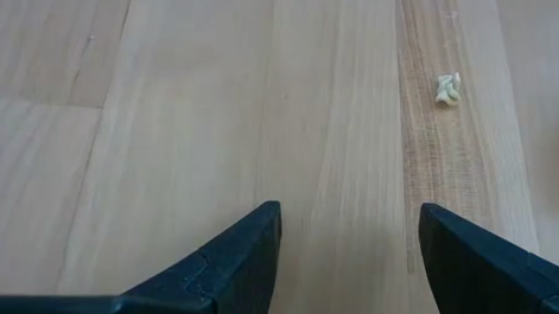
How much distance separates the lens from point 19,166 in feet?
0.366

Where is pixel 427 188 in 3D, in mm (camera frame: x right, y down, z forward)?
(49, 11, 124)

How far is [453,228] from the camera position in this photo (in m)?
0.084

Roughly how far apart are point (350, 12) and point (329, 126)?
48mm

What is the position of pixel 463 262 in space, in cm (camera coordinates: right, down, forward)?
(3.8, 2.2, 7.7)

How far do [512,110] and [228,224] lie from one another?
0.366ft

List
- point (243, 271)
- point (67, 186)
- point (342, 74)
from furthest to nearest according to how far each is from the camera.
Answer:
point (342, 74), point (67, 186), point (243, 271)

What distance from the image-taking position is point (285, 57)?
0.433ft

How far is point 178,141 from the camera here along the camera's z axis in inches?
4.67

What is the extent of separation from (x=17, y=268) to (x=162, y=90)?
61 mm

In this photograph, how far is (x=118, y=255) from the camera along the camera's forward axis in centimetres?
10.7

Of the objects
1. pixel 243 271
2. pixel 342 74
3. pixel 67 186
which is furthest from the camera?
pixel 342 74

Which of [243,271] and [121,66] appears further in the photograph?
[121,66]

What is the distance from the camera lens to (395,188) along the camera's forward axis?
12.2 centimetres

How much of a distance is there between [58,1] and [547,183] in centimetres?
17.7

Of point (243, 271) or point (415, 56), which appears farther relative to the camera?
point (415, 56)

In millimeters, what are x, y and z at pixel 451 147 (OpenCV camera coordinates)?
(60, -3, 129)

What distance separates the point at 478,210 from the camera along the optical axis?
4.86 inches

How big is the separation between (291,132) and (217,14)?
0.049 m

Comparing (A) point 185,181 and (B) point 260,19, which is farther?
(B) point 260,19

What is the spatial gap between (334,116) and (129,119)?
0.064m

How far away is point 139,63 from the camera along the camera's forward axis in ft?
0.410

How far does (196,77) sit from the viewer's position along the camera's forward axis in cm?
12.6
